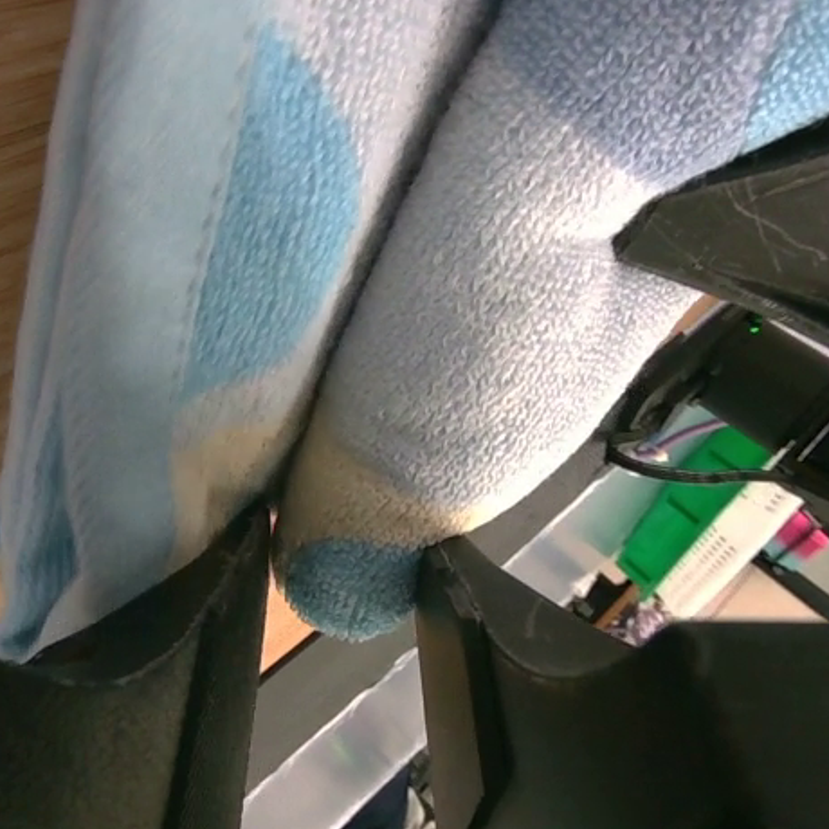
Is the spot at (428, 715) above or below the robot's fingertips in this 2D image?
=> below
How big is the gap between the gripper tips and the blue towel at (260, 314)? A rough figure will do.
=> roughly 0.07 meters
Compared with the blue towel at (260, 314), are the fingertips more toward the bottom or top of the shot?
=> bottom
